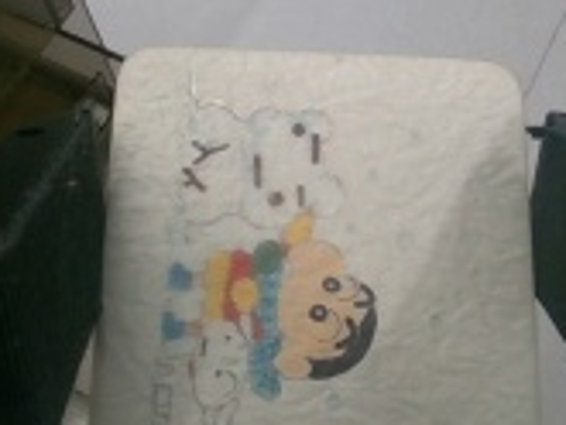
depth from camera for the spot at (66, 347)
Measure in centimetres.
8.4
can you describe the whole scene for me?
a pale, slightly wrinkled-looking flat piece with rounded corners fills most of the view, with a cartoon drawing on it turned sideways. the drawing has a dark-haired kid next to a snowman-like figure and a little white animal. dark gripper jaws show on the left and right, with a light surface behind.
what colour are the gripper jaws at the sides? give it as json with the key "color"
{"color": "black"}
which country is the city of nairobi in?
nairobi is in kenya.
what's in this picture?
a flat white piece with rounded corners, printed with a cartoon kid, a snowman-like figure and a small white animal, sits between two dark gripper jaws.
